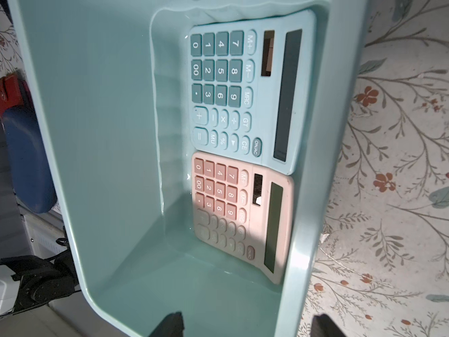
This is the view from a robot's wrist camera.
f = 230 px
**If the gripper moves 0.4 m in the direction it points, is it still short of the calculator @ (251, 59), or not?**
No.

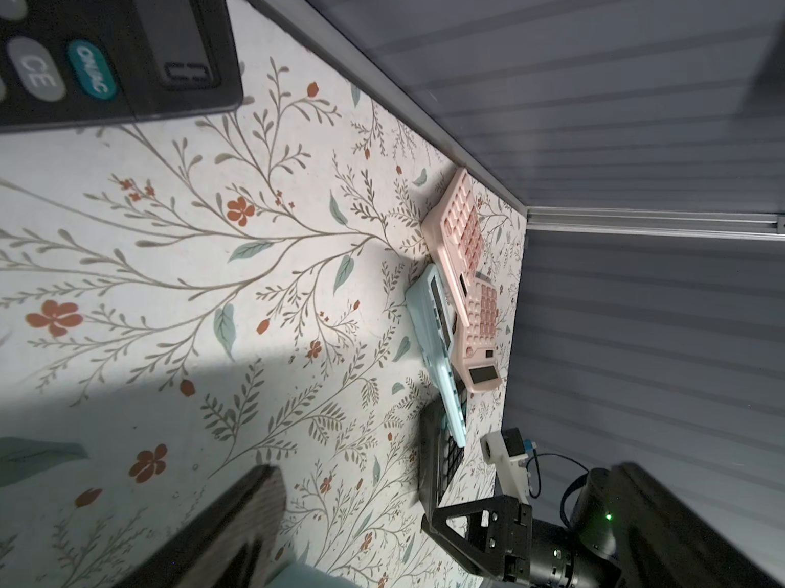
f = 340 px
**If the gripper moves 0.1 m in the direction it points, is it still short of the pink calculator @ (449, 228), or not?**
Yes.

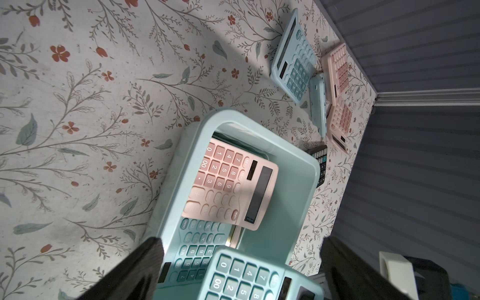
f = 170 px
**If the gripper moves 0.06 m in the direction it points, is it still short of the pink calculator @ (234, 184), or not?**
Yes.

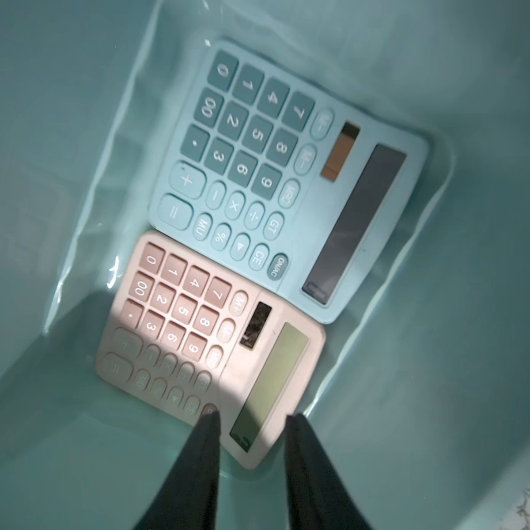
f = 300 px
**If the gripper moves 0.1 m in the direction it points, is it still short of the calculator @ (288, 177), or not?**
Yes.

